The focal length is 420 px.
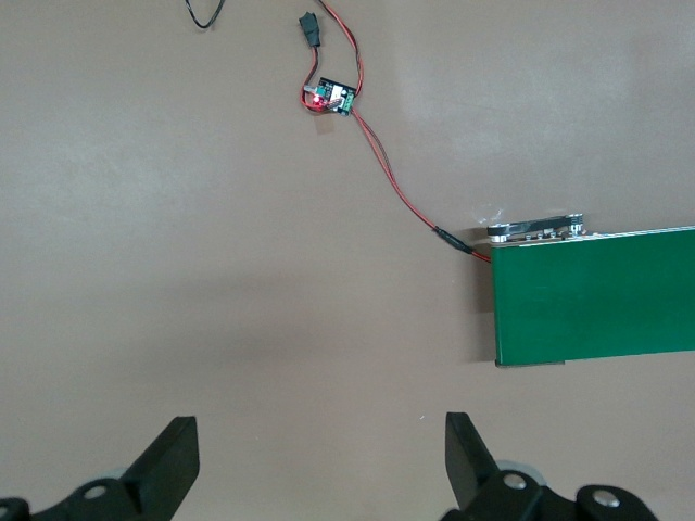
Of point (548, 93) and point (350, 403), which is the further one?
point (350, 403)

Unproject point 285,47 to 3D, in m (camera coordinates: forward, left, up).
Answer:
(0.536, 0.084, 0.280)

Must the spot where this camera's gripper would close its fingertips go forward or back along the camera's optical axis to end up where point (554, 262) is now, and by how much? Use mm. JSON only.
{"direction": "forward", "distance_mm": 331}

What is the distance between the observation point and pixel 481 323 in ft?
1.92

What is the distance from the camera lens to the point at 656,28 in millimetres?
507

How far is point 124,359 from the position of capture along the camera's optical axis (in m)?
0.62

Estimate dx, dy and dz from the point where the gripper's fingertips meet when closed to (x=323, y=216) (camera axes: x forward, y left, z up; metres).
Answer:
(0.407, 0.027, 0.128)

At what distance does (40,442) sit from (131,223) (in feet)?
1.28

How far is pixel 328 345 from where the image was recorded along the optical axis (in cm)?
60.3

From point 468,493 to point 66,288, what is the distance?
0.67 m

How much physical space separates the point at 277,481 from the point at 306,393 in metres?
0.16

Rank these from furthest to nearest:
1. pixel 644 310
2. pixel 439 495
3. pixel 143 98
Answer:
1. pixel 439 495
2. pixel 143 98
3. pixel 644 310

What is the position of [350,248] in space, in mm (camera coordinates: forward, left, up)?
(576, 1, 24)

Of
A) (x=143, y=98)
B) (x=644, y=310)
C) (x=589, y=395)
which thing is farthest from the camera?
(x=589, y=395)

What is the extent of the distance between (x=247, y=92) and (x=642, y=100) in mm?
502

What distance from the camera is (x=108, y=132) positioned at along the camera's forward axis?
0.57 metres

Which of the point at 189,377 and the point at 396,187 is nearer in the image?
the point at 396,187

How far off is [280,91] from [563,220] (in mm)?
392

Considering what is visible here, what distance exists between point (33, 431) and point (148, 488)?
28.67 inches

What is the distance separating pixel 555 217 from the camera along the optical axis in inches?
20.25

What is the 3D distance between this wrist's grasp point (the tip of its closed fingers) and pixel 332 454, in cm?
51.9

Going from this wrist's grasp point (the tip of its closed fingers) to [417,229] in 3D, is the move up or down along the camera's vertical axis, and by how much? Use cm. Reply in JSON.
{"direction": "up", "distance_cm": 11.0}

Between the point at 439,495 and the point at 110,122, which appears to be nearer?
the point at 110,122

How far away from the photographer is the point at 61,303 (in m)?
0.61

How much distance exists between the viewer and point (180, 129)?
0.56 meters

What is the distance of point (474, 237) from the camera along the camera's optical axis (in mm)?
564

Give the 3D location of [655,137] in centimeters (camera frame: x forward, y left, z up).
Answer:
(52.8, -38.6, 16.2)
